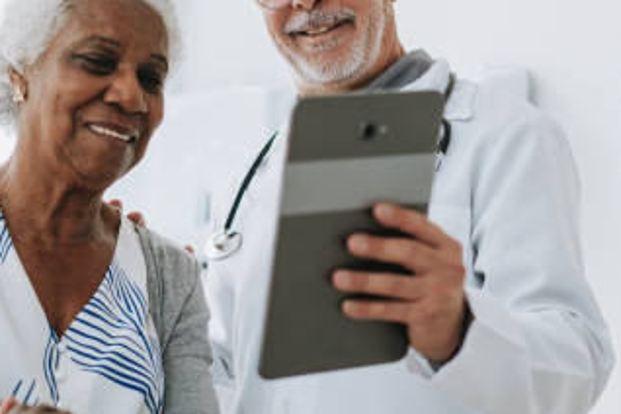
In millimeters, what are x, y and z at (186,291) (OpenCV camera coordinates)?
(-150, 103, 1470)

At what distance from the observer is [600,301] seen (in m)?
2.32

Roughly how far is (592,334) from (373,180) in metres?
0.50

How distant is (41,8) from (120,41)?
0.10m

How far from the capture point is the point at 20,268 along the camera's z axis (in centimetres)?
131

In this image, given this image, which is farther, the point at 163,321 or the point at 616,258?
the point at 616,258

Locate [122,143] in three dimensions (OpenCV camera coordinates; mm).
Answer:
(-216, -73, 1393)

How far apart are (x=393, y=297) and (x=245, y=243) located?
0.75 meters

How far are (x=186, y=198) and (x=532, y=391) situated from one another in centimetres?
169

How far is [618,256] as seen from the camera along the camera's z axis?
231 centimetres

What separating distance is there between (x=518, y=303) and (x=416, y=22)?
1.37 metres

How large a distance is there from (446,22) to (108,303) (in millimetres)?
1469

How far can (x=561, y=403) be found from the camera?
1340 mm

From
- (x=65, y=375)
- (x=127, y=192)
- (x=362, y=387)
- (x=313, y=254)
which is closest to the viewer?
(x=313, y=254)

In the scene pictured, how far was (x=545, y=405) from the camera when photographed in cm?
132

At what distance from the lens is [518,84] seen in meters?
2.43

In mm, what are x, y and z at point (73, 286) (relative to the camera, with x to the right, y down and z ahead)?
(-267, 89, 1366)

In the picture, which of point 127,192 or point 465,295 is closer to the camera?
point 465,295

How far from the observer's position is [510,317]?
1238 millimetres

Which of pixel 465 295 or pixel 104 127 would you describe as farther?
pixel 104 127

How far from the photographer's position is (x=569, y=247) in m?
1.46

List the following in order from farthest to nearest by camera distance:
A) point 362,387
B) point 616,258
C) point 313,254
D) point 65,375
point 616,258 > point 362,387 > point 65,375 > point 313,254

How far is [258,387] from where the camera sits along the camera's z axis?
5.32ft
